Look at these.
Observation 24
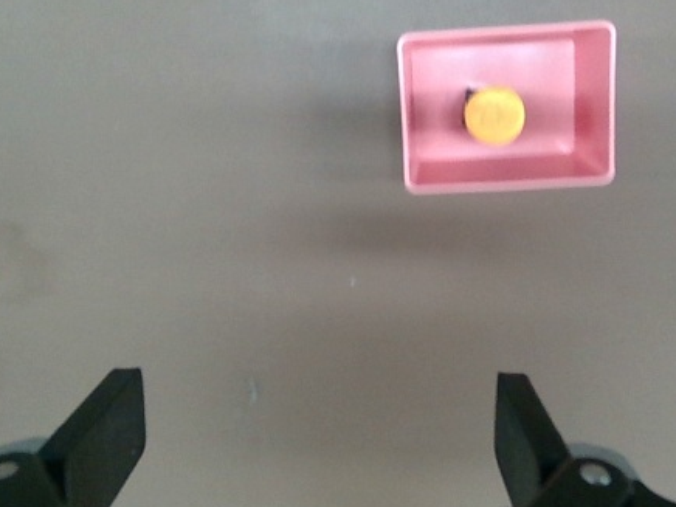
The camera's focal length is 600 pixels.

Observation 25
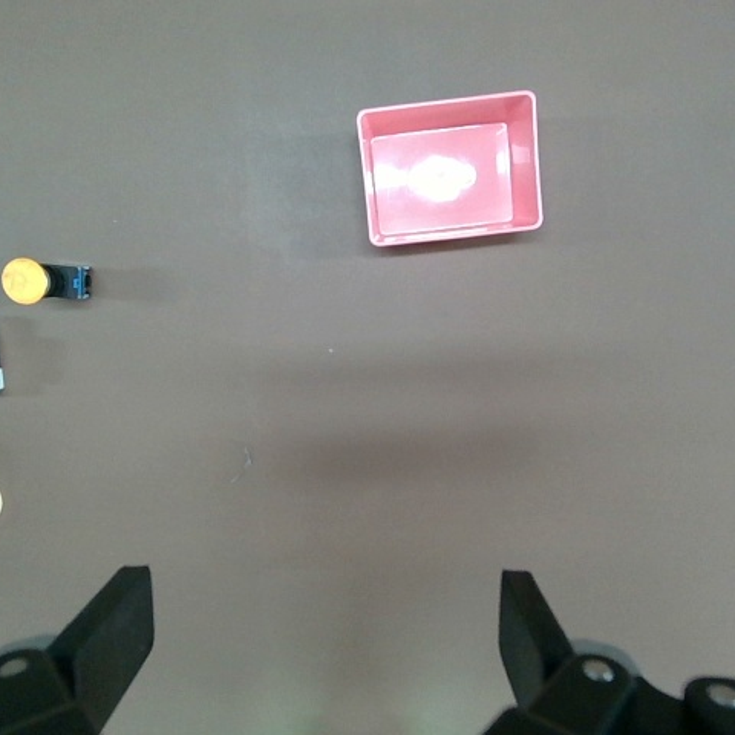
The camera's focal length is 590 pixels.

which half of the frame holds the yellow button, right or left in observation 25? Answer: left
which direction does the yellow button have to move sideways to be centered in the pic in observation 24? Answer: left
